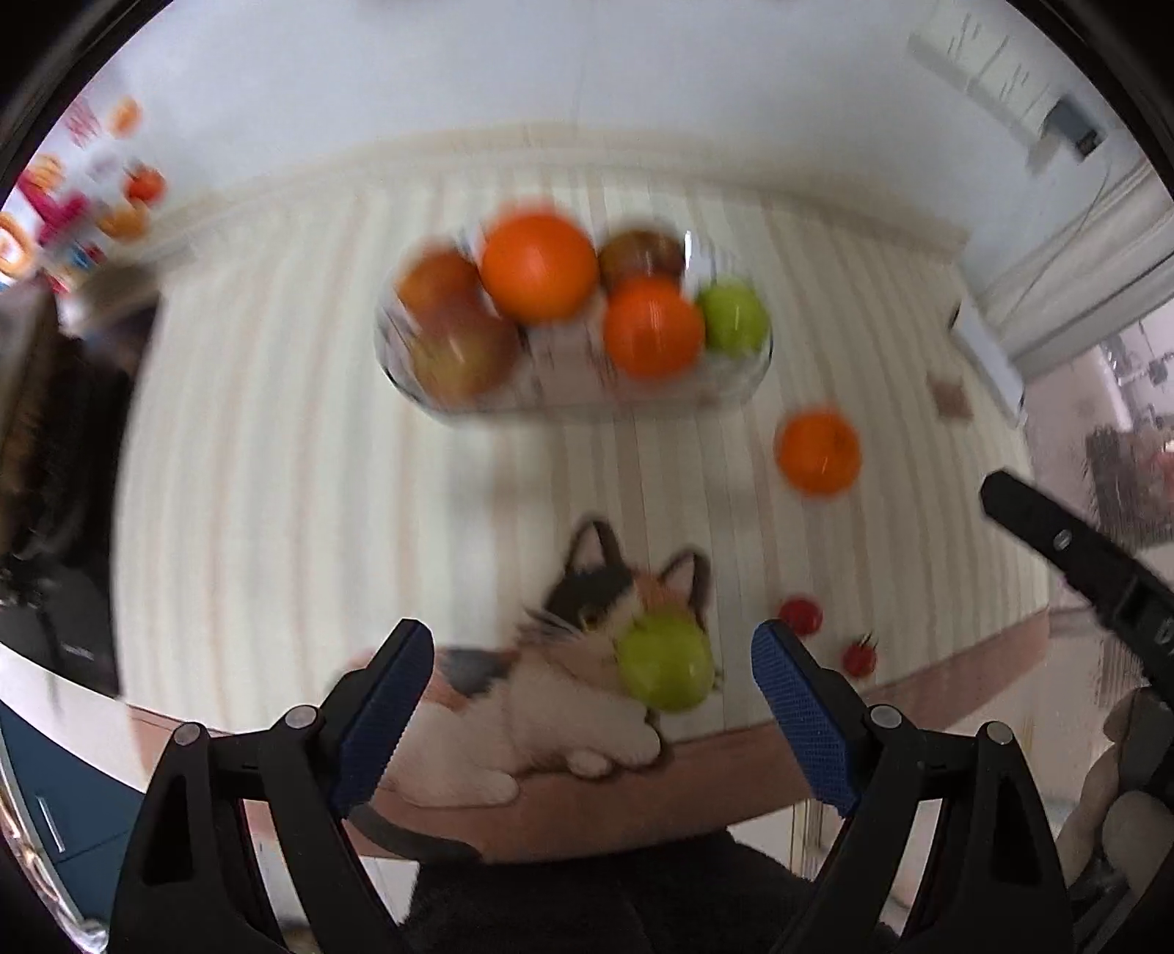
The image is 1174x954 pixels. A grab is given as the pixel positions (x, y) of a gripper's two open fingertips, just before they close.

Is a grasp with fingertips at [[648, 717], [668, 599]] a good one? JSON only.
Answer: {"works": true}

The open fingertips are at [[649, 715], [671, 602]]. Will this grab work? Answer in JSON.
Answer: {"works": true}

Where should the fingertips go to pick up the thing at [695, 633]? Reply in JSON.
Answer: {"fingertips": [[630, 714], [688, 605]]}

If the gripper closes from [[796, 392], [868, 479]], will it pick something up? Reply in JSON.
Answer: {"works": false, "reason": "slips"}

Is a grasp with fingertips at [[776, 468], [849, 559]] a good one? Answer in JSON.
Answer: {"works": false, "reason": "slips"}

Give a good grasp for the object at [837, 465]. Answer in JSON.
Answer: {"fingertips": [[778, 405], [846, 504]]}

